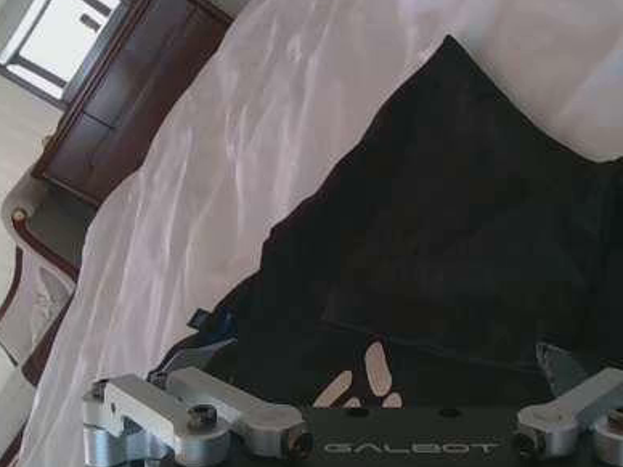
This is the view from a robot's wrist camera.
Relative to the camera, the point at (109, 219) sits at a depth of 145.3cm.
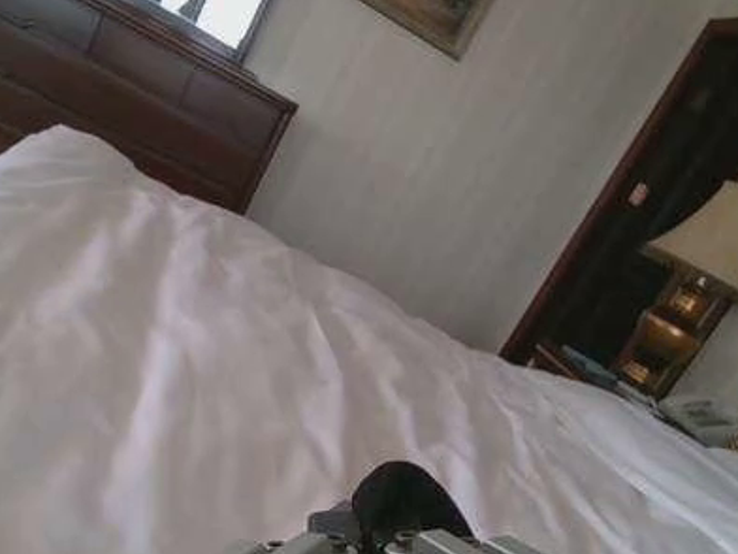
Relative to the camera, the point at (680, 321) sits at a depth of 245.5cm.
